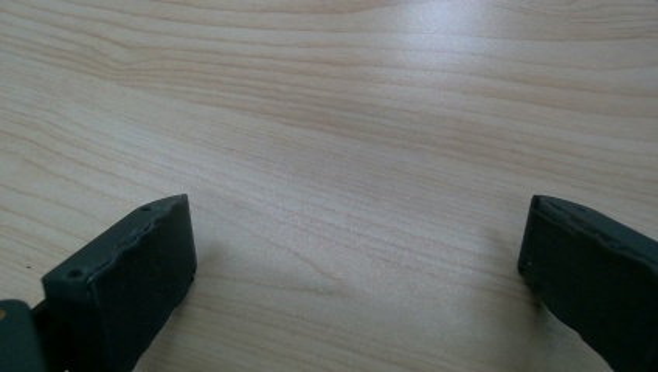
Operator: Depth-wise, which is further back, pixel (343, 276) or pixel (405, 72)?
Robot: The farther one is pixel (405, 72).
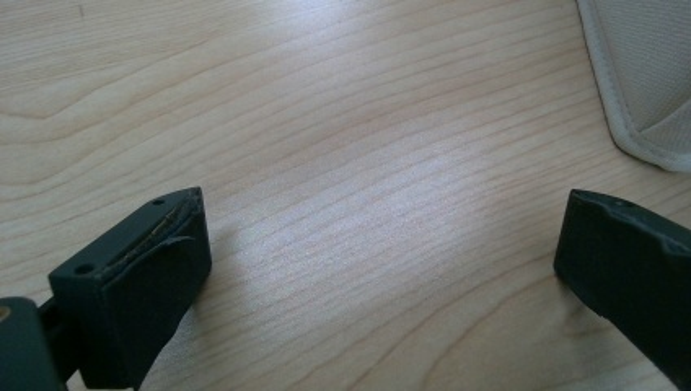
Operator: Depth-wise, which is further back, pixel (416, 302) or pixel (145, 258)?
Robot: The farther one is pixel (416, 302).
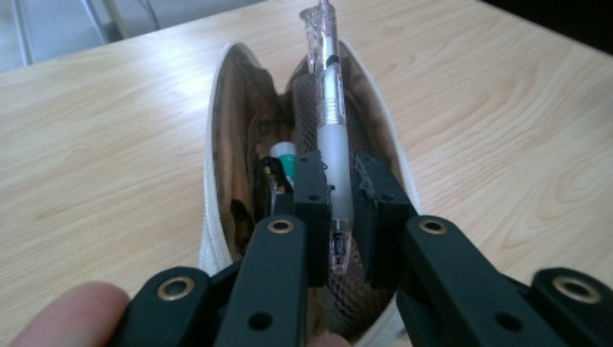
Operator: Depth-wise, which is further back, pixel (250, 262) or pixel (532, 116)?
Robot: The farther one is pixel (532, 116).
